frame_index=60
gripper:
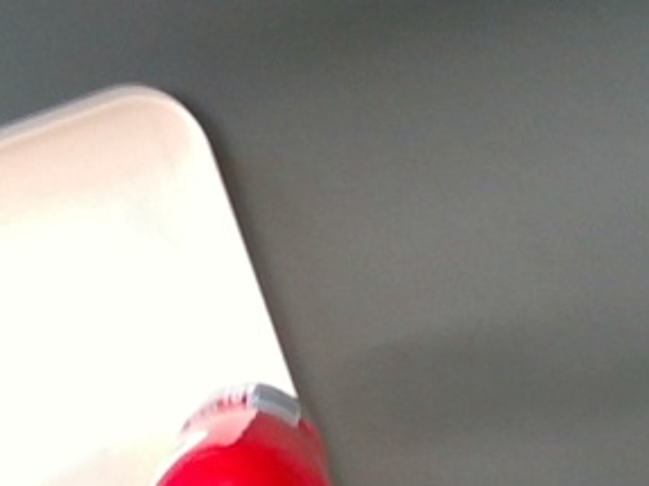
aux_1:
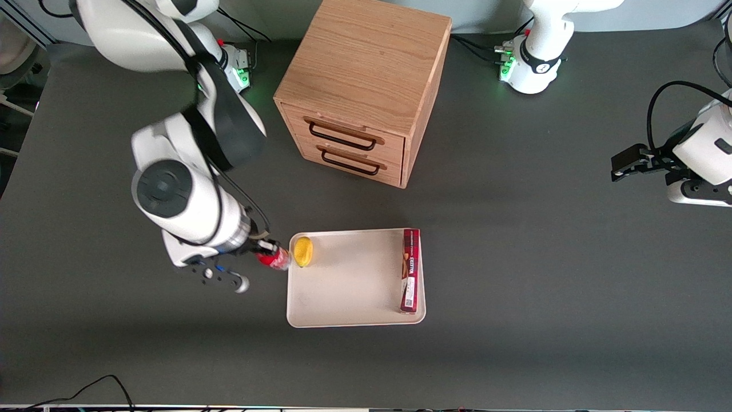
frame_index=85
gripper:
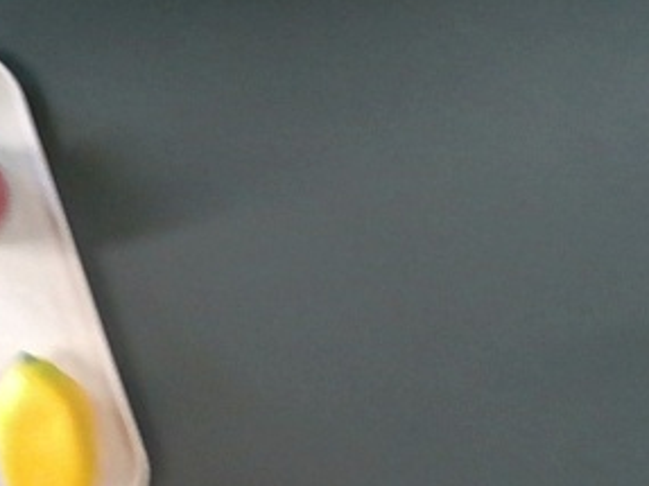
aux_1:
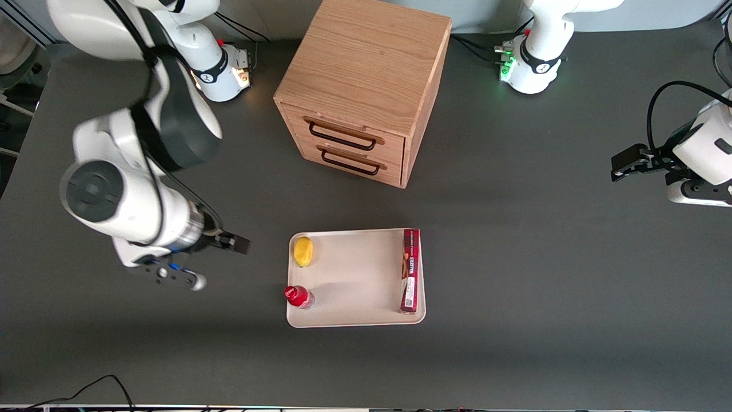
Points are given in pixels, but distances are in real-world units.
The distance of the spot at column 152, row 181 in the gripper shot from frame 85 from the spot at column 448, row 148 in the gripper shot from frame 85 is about 15.6 cm.
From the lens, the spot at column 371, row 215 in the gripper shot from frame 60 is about 43.1 cm away.
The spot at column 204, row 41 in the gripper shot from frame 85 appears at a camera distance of 45.2 cm.
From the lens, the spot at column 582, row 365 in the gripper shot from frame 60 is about 44.3 cm away.
